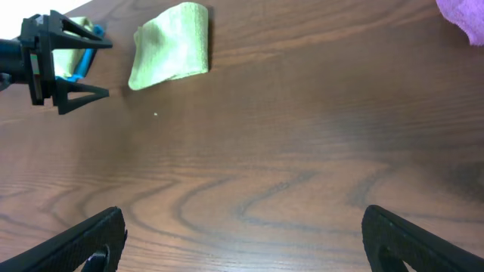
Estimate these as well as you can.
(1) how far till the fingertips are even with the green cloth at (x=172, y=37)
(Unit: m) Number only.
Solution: 0.38
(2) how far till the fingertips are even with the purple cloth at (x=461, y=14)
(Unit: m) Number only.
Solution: 0.23
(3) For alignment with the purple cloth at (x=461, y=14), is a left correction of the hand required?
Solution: No.
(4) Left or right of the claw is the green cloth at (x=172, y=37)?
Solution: left
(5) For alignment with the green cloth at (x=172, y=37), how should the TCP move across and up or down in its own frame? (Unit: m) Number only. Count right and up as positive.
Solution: -0.12, 0.05
